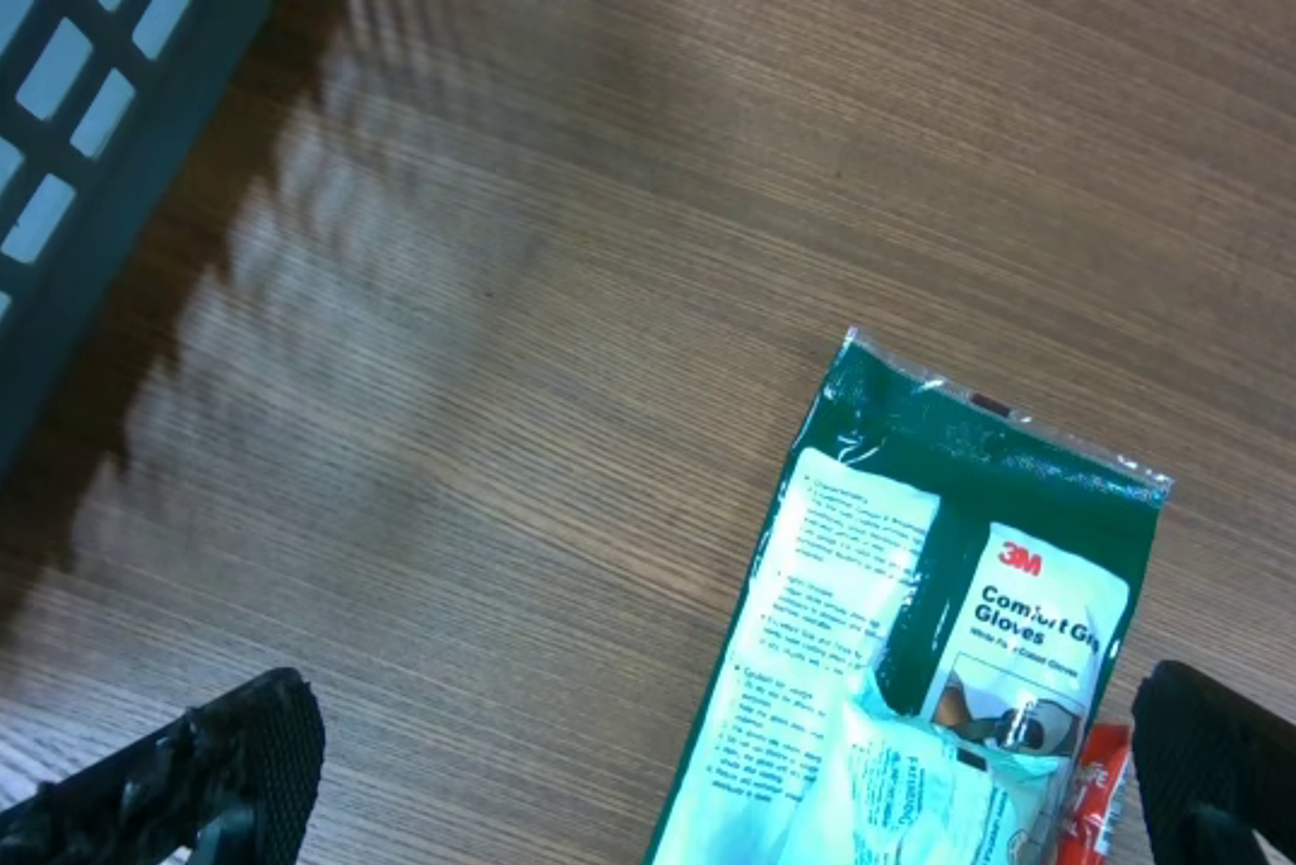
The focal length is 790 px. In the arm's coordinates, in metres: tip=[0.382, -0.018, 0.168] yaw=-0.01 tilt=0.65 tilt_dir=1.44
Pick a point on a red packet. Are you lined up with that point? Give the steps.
Red packet: at (1094, 808)
Spot straight below the gripper: (680, 631)
Error right in the image ≈ 0.134 m
Error up in the image ≈ -0.055 m
Image right, in the arm's axes = (cos(yaw), sin(yaw)) = (cos(-0.01), sin(-0.01)) = (1.000, -0.010)
Image up, in the arm's axes = (-sin(yaw), cos(yaw)) = (0.010, 1.000)
Move = error right × image right + error up × image up = 0.134 × (1.000, -0.010) + (-0.055) × (0.010, 1.000) = (0.133, -0.056) m
Goal = tip + move = (0.382, -0.018) + (0.133, -0.056) = (0.515, -0.074) m
Distance to move = √(0.133² + (-0.056)²) = 0.144 m
Lined up (within 0.02 m)? 0.144 ≥ 0.02, so no
